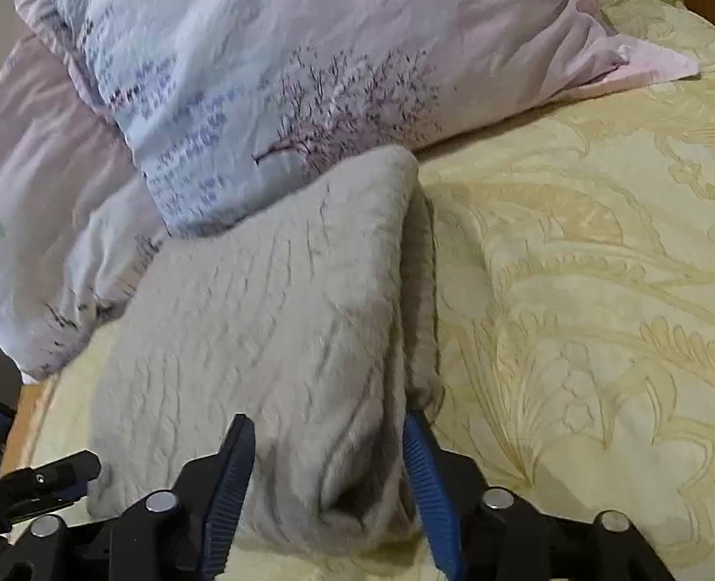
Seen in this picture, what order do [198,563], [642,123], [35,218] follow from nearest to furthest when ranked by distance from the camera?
[198,563] → [642,123] → [35,218]

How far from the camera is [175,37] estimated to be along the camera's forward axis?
0.783 feet

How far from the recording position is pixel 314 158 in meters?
0.275

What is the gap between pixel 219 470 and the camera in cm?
8.0

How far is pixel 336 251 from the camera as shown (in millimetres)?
162

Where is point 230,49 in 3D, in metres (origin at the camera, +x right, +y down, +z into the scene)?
(-0.082, -0.166, 0.231)

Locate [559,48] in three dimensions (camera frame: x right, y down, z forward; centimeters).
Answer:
(13.4, -16.0, 20.8)

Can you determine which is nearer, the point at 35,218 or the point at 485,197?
the point at 485,197

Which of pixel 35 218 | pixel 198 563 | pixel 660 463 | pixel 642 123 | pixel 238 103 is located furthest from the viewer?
pixel 35 218

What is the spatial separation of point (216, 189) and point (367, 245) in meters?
0.200

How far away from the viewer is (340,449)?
0.103 metres

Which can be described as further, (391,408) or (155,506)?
(391,408)

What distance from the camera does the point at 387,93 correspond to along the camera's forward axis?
233 mm

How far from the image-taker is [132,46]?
0.256 metres

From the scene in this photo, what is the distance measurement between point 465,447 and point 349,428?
0.063m

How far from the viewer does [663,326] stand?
0.125 meters

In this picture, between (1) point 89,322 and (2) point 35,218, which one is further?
(1) point 89,322

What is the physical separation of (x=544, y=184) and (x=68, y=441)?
1.605 ft

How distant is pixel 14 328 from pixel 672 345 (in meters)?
0.693

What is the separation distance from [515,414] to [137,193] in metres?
0.396

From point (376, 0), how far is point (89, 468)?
0.327m

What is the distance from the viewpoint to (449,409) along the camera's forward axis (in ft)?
0.526

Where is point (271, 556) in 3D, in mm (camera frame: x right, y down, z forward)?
(-38, 121, 154)
